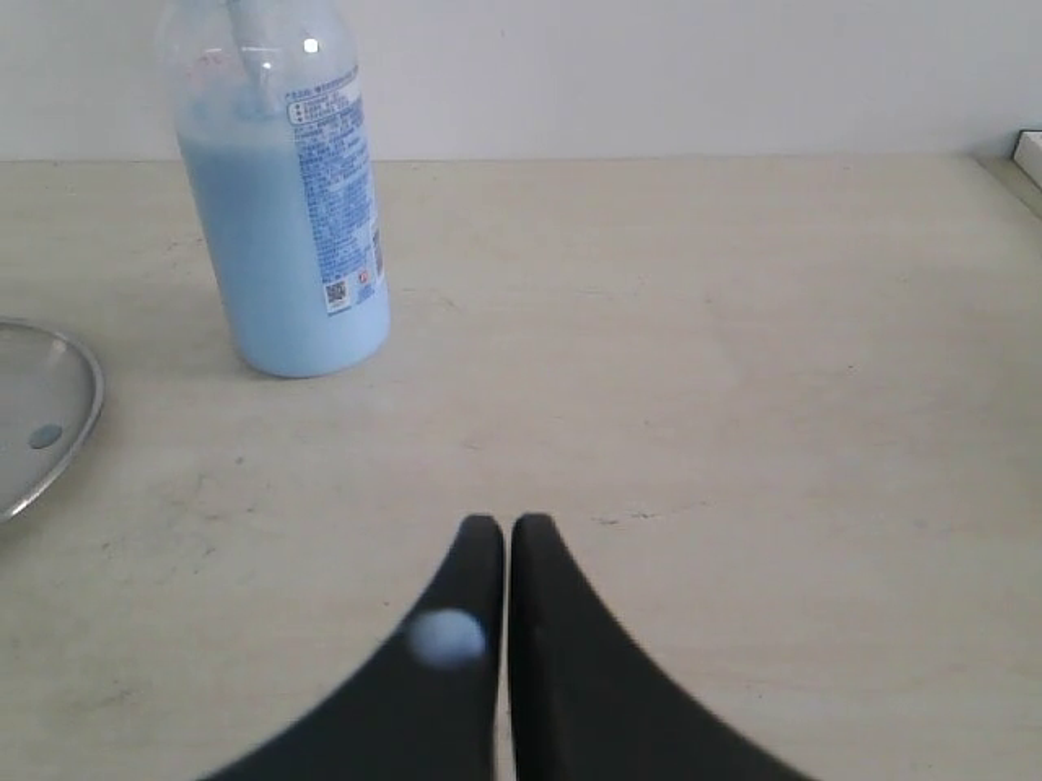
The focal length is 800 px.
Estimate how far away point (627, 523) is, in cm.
33.9
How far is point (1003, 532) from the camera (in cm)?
33.3
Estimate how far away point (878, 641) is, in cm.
29.3
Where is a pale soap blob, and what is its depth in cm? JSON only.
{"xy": [443, 637], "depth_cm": 8.2}
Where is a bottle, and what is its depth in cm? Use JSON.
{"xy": [293, 210], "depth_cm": 36.4}
